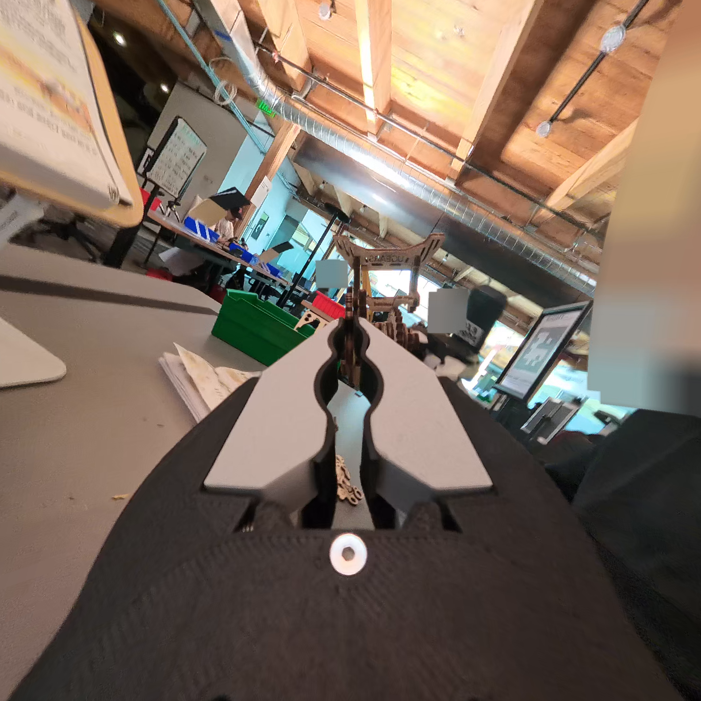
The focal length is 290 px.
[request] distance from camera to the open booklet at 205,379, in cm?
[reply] roughly 39.0 cm
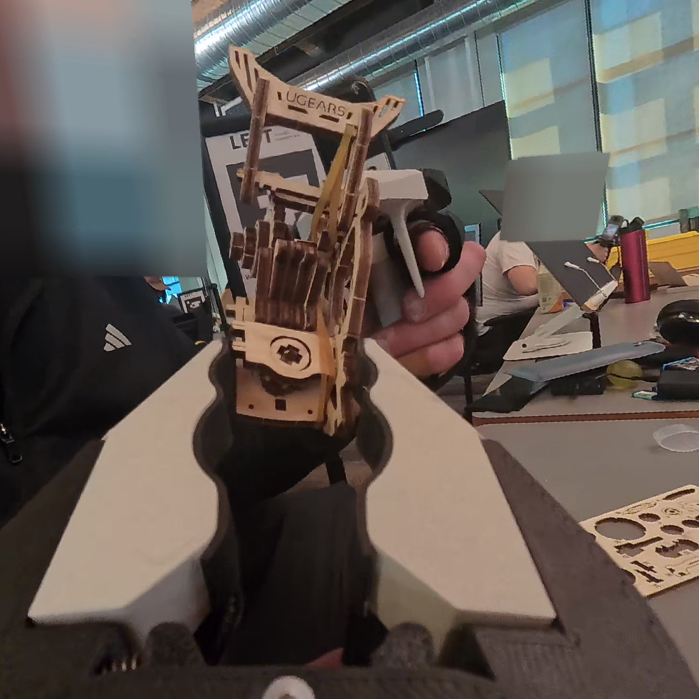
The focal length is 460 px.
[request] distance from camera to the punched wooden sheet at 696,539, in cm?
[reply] roughly 37.3 cm
